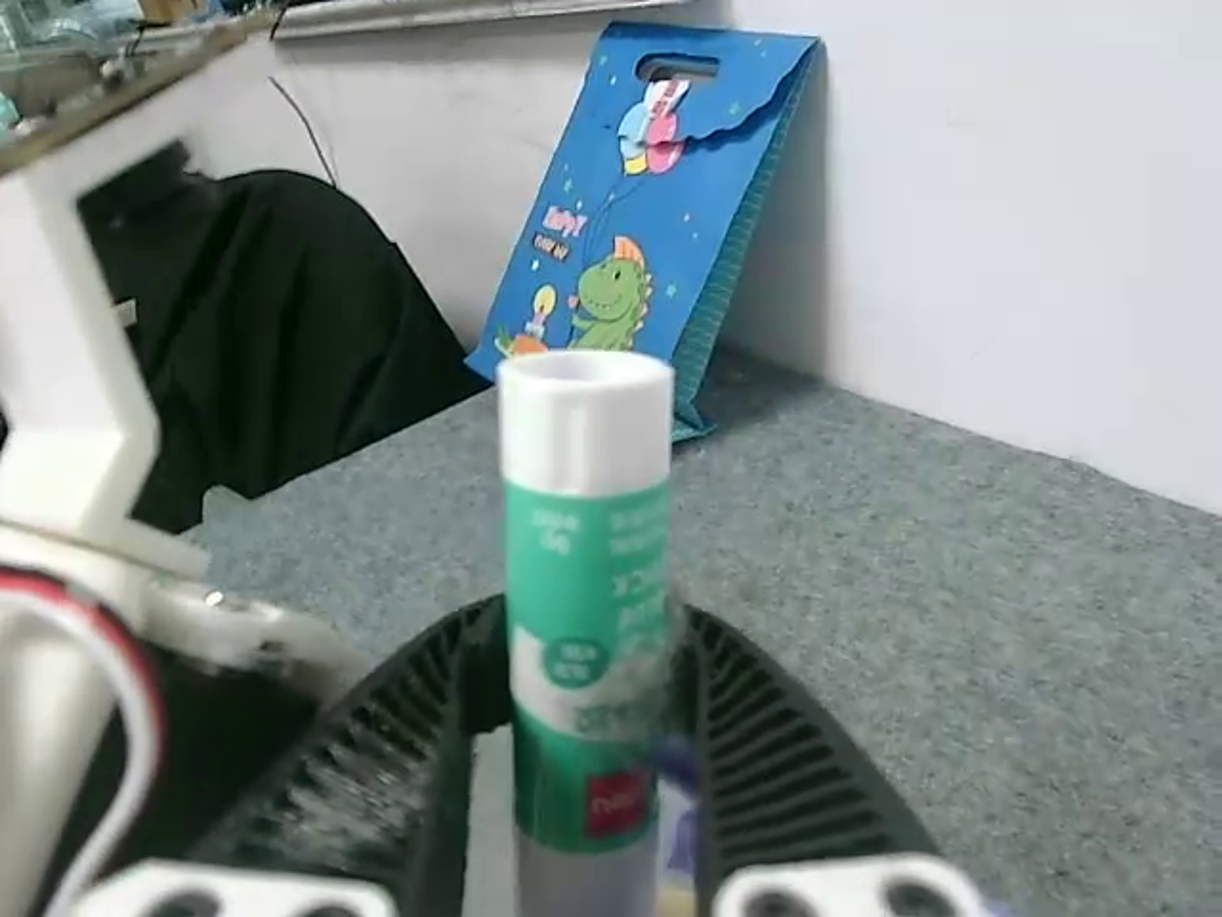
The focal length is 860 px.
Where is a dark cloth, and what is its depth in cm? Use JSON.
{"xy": [291, 342], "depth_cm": 75.7}
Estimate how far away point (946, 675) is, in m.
0.364
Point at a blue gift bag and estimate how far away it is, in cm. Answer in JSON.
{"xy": [625, 262], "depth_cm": 53.9}
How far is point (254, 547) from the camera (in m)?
0.525
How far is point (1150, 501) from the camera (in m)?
0.433
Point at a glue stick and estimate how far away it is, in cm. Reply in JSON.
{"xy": [583, 411], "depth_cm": 9.1}
